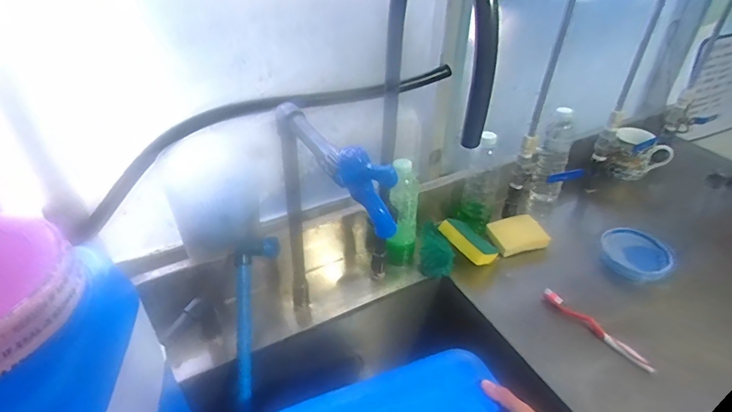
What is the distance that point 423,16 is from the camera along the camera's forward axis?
2.593 ft

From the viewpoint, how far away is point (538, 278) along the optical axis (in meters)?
0.81

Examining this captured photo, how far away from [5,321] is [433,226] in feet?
2.31

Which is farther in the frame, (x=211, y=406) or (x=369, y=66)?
(x=369, y=66)

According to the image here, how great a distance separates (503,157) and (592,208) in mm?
231

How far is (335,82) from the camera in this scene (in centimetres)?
77.7

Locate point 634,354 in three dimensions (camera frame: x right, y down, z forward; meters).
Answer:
(0.404, 0.223, 0.673)

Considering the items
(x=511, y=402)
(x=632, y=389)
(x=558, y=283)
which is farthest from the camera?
(x=558, y=283)

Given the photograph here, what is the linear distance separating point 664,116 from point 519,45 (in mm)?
452

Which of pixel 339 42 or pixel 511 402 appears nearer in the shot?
pixel 511 402

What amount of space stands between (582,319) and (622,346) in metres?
0.07

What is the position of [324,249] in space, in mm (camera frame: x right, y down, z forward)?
(-86, 90, 919)

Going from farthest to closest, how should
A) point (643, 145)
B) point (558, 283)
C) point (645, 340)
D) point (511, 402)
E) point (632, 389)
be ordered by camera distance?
point (643, 145)
point (558, 283)
point (645, 340)
point (632, 389)
point (511, 402)

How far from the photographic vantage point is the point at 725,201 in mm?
1050

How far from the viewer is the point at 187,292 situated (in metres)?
0.69

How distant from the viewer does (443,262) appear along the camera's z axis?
0.79 meters

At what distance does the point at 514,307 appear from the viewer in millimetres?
760

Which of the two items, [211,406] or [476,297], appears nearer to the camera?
[211,406]

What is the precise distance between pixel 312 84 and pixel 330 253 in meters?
0.35

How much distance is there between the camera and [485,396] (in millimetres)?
543

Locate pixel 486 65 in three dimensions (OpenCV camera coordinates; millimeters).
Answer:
(108, -126, 400)

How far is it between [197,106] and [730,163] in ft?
3.95

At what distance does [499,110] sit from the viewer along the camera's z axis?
102.2 centimetres
